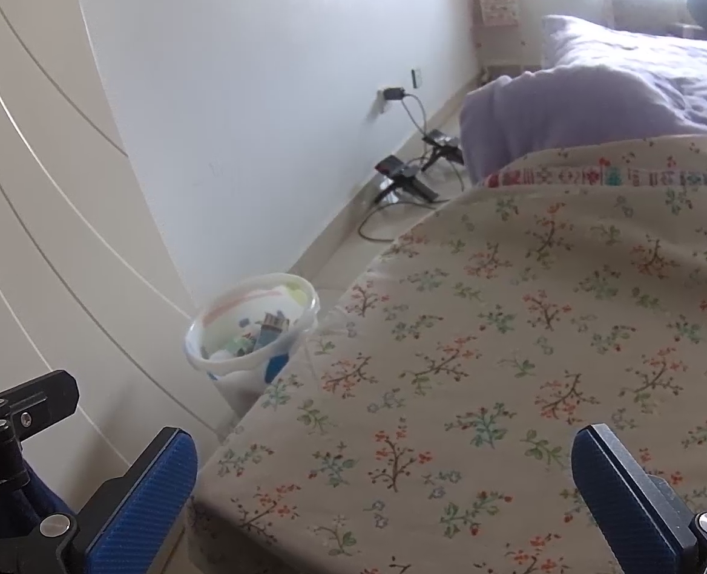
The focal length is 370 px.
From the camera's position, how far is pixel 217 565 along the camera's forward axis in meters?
0.27

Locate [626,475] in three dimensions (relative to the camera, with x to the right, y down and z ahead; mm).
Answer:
(60, 42, 63)

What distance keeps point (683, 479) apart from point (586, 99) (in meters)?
0.38

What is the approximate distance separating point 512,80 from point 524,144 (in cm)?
8.5

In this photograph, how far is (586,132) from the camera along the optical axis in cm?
33.5

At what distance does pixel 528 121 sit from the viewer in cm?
38.1

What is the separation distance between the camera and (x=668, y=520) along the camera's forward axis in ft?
0.15

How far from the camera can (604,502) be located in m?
0.07

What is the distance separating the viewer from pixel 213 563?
0.895ft

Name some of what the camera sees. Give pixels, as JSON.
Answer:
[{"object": "cloth", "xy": [568, 359]}]

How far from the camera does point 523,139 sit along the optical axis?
394 millimetres

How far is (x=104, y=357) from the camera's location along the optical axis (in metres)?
0.49

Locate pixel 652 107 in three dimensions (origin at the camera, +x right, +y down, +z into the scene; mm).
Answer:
(303, -190, 280)
